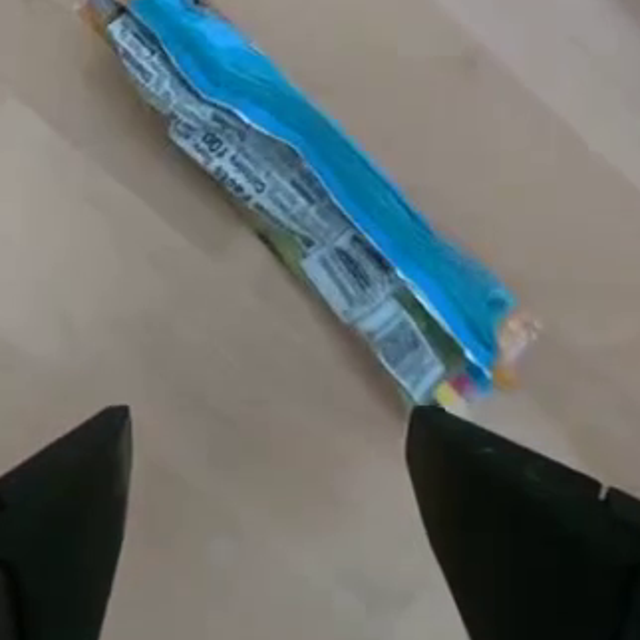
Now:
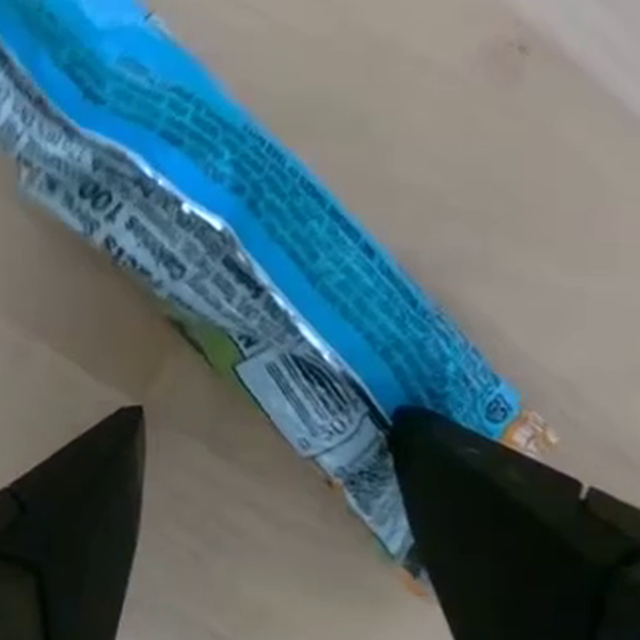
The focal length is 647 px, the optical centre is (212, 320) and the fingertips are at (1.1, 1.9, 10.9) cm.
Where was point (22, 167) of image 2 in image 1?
[172, 119]
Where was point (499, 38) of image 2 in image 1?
[458, 55]
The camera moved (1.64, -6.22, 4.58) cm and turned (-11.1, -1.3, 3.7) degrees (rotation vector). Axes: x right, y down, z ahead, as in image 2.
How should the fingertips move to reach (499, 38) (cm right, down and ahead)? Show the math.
Match in image 1: (458, 55)
Lens distortion: small
With the camera's turn undone = (458, 55) rotated by (11.1, 1.3, -3.7) degrees = (479, -128)
Parallax in y = -128 - 38 = -166 px
Pixels from centre = -128 - 320 = -448 px
Depth = (focal length · move down - pixels from centre · move ahead) / parallax = (647 · (-6.22) - (-448) · 4.58) / (-166) = (-4024.34 - (-2051.84)) / (-166) = -1972.5 / (-166) = 11.9 cm
Right of the camera = (x - centre x) · depth / focal length = (499 - 212) · 11.9 / 647 = 5.3 cm
Down from the camera = (y - centre y) · depth / focal length = (38 - 320) · 11.9 / 647 = -5.2 cm
From the fingertips = (right, down, depth) - fingertips = (5.3, -5.2, 11.9) - (1.1, 1.9, 10.9) = (4.2, -7.1, 1.0) cm
Is that point where the fingertips would close? no
